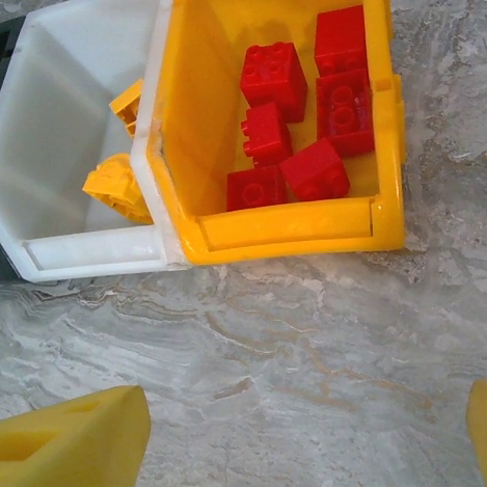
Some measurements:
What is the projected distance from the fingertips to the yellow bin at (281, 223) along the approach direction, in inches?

4.9 in

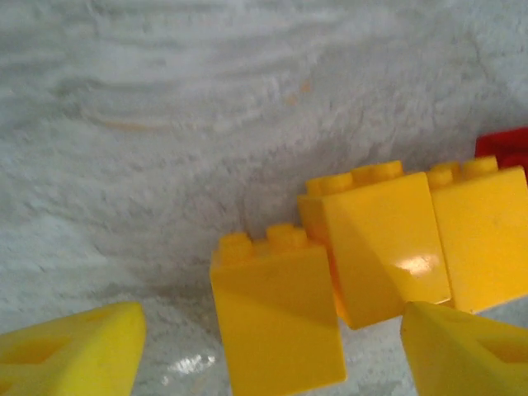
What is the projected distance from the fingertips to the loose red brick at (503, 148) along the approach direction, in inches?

1.8 in

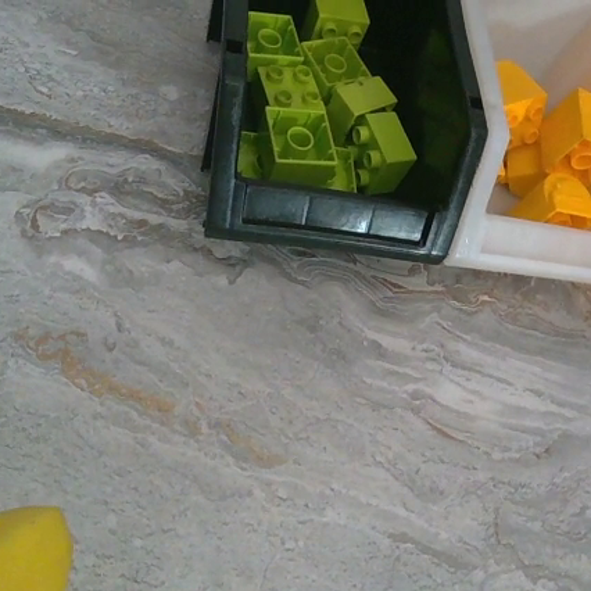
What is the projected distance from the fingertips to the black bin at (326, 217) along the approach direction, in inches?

7.1 in

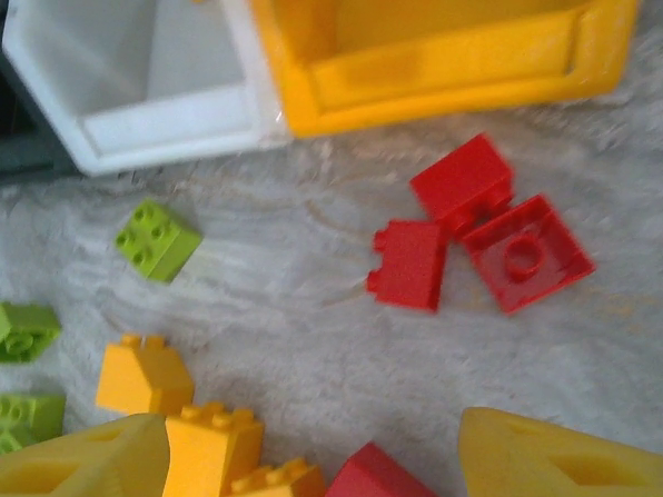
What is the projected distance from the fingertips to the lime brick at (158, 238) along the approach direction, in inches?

5.1 in

